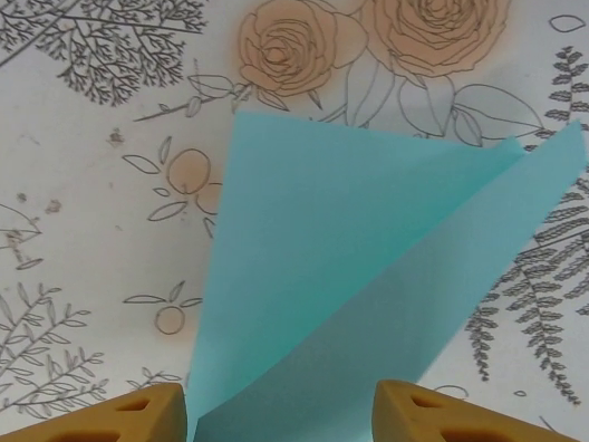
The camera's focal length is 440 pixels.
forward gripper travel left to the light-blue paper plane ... 3.8 cm
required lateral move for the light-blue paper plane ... right
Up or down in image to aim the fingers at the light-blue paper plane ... up
